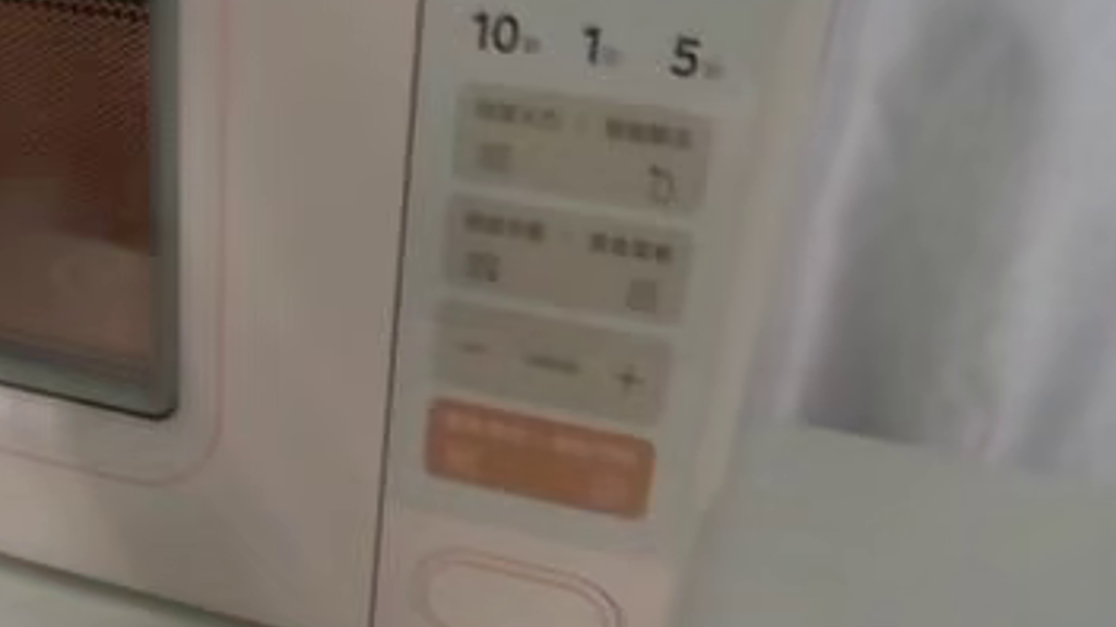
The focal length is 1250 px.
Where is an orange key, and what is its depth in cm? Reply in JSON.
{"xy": [537, 463], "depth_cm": 32.0}
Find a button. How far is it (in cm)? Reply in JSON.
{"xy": [521, 612], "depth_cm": 34.1}
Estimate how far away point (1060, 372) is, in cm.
59.4
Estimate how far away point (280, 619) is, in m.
0.37
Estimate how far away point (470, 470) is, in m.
0.33
